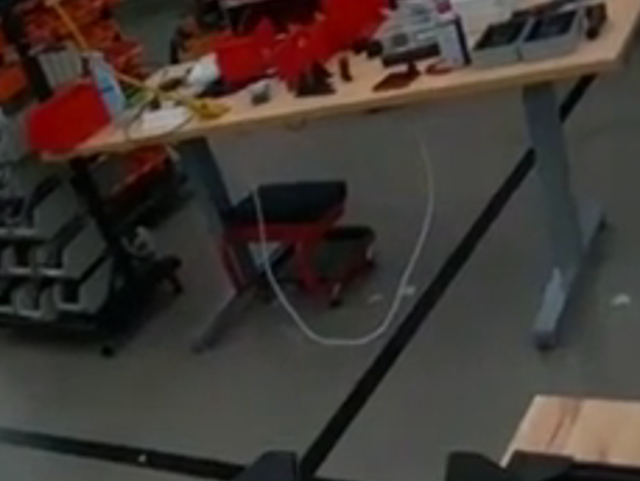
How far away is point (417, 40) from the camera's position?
8.928 ft

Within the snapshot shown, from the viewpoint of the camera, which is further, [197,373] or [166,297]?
[166,297]

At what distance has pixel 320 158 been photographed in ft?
14.759

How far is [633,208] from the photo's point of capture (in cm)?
319.6

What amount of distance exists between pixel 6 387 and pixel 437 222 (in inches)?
69.84

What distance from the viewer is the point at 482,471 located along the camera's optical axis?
9.6 centimetres

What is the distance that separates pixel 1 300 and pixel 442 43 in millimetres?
2055

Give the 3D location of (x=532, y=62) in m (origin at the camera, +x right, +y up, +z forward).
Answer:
(0.519, 0.429, 2.290)

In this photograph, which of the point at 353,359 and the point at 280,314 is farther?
the point at 280,314

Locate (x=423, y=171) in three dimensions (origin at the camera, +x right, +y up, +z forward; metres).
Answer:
(0.447, 0.288, 4.011)

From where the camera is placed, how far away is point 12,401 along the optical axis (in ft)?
10.807

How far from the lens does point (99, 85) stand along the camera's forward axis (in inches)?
124.01

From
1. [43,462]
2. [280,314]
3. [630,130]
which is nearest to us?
[43,462]

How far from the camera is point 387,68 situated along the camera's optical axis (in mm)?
2668

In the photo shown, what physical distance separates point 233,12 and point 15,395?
327.7cm

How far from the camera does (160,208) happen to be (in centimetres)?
434.3

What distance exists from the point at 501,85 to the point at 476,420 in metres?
0.874

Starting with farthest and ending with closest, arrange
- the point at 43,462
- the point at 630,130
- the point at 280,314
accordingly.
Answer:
the point at 630,130, the point at 280,314, the point at 43,462

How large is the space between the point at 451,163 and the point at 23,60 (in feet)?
5.949

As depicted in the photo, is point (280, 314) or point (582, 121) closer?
point (280, 314)

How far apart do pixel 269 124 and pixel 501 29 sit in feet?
2.258

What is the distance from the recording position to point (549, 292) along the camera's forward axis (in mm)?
2724

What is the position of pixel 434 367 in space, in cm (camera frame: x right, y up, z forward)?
(34.2, -38.4, 269.9)
